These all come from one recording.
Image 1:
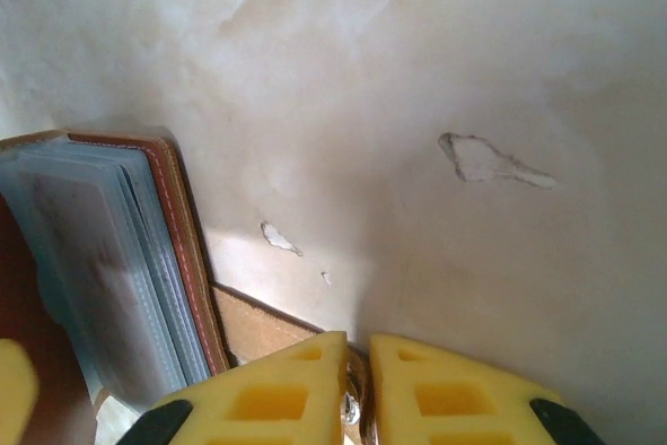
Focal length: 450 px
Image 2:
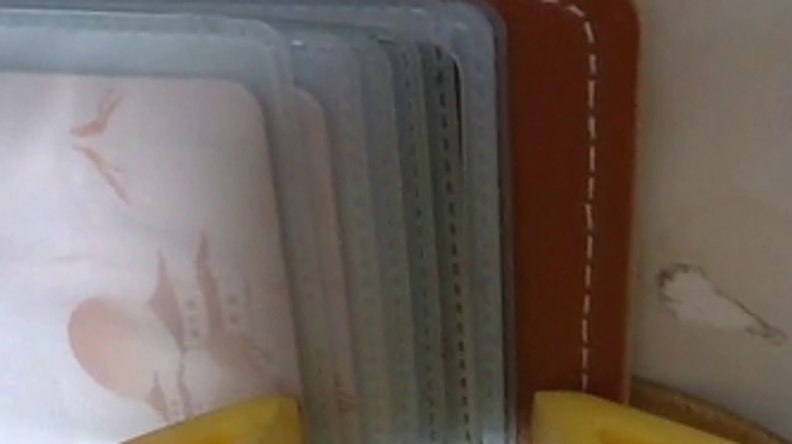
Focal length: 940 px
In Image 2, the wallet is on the right.
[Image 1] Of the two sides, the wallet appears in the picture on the left.
